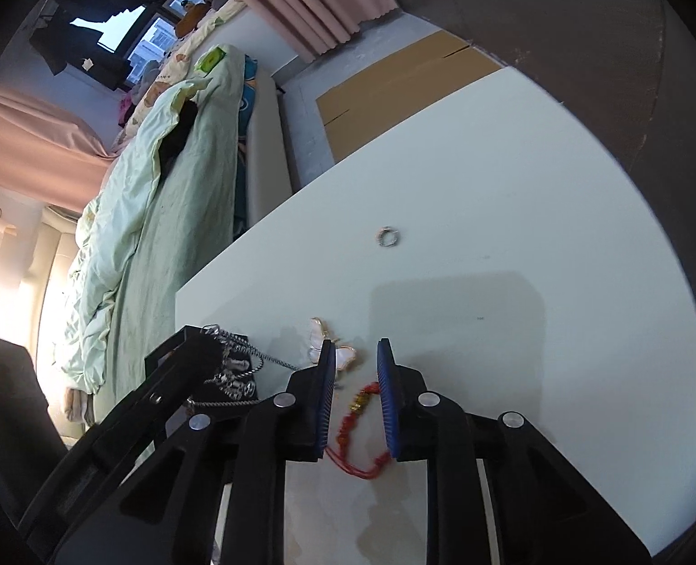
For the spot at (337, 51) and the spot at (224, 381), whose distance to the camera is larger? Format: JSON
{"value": "spot at (337, 51)"}
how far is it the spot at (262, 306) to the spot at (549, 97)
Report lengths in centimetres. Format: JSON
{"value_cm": 27.2}
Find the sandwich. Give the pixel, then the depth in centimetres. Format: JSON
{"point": null, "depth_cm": null}
